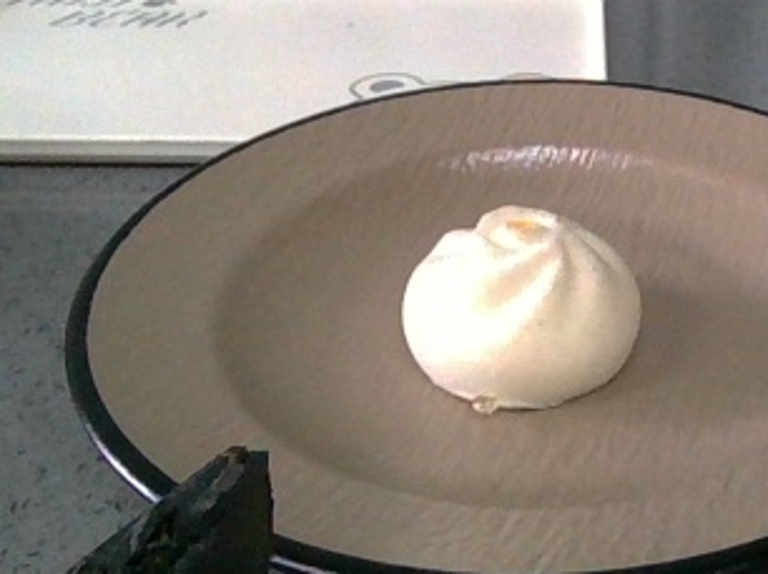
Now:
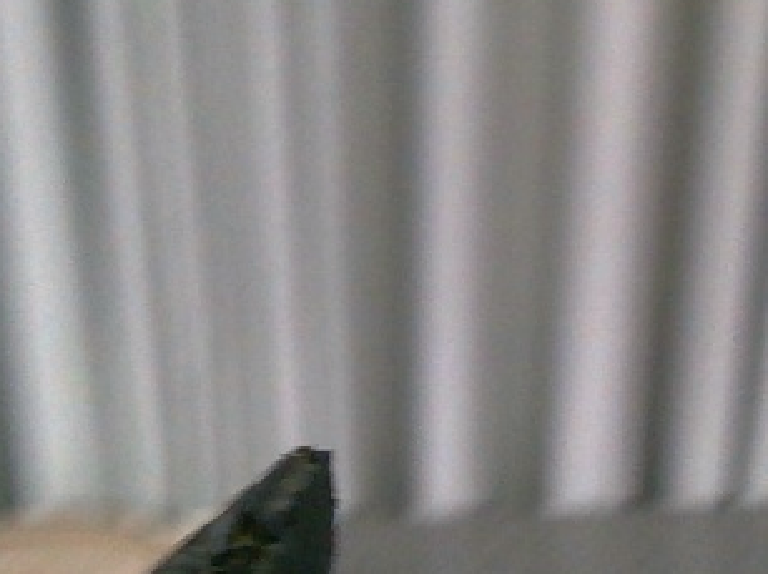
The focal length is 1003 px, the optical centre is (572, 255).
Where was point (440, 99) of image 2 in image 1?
out of view
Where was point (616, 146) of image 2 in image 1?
out of view
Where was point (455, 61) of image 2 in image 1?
out of view
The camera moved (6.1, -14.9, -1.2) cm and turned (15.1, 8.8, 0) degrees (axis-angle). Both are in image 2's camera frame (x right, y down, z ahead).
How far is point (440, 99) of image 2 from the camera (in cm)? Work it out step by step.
In image 1: out of view, so can't triangulate
Depth by eye: about 61.1 cm
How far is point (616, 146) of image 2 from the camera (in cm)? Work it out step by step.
In image 1: out of view, so can't triangulate
Depth by eye: about 63.3 cm
